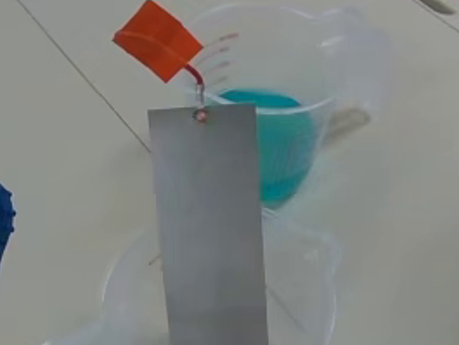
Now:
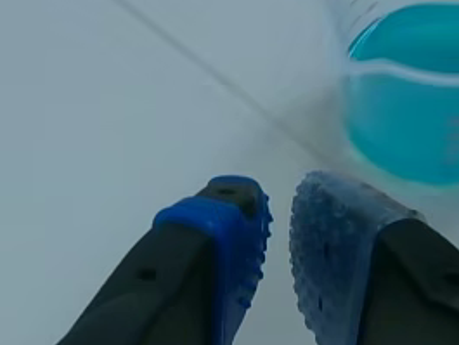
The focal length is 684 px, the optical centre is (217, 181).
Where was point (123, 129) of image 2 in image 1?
[34, 126]
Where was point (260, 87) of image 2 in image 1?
[138, 119]
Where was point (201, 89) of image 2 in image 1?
[97, 112]
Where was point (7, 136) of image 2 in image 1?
out of view
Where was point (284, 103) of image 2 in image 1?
[151, 132]
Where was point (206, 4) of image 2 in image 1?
[116, 61]
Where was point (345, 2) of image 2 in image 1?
[201, 68]
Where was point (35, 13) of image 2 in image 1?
out of view
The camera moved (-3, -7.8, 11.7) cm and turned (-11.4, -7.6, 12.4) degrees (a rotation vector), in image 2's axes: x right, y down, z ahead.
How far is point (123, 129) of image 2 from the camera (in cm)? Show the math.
In image 1: (34, 126)
Lens distortion: small
Corrected for the turn = (34, 126) rotated by (11.4, 7.6, -12.4) degrees = (102, 21)
Parallax in y = 21 - 129 = -108 px
Pixels from centre = 21 - 181 = -160 px
Depth = (focal length * move down - pixels from centre * move ahead) / parallax = (684 * (-7.8) - (-160) * 11.7) / (-108) = (-5335.2 - (-1872)) / (-108) = -3463.2 / (-108) = 32.1 cm
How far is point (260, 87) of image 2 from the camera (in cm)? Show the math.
In image 1: (138, 119)
Lens distortion: small
Corrected for the turn = (138, 119) rotated by (11.4, 7.6, -12.4) degrees = (201, -11)
Parallax in y = -11 - 87 = -98 px
Pixels from centre = -11 - 181 = -192 px
Depth = (focal length * move down - pixels from centre * move ahead) / parallax = (684 * (-7.8) - (-192) * 11.7) / (-98) = (-5335.2 - (-2246.4)) / (-98) = -3088.8 / (-98) = 31.5 cm
